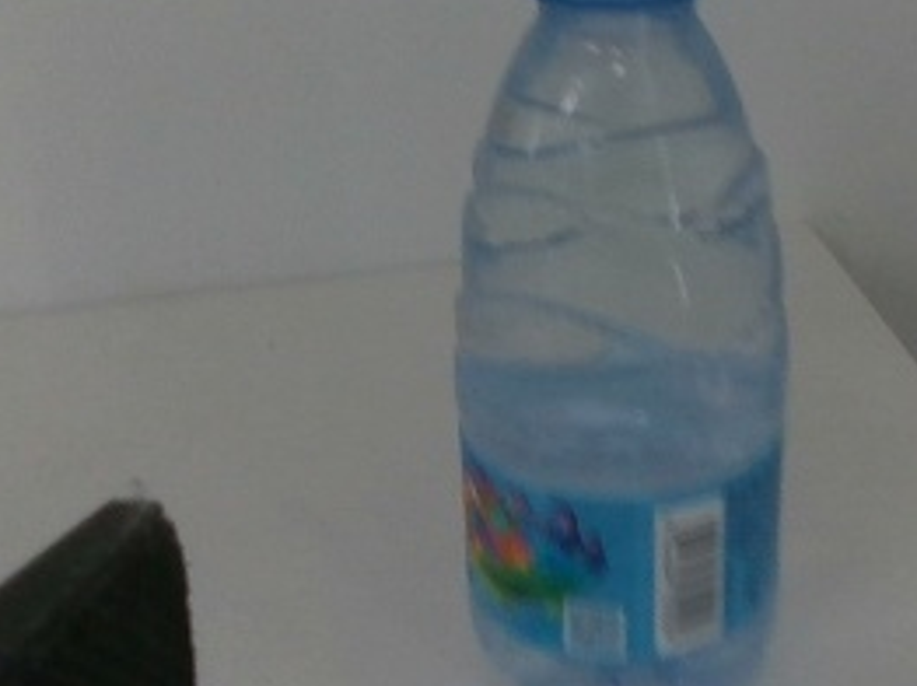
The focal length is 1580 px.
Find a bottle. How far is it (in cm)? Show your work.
Position in the image: (621, 362)
Edges: (460, 306), (782, 306)
Apparent span = 782 - 460 = 322 px
Actual span ~ 5.9 cm
Depth = focal length * actual span / apparent span = 1580 * 5.9 / 322 = 29.0 cm
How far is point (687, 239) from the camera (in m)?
0.266
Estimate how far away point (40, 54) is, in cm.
44.2
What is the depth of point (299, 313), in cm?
46.8
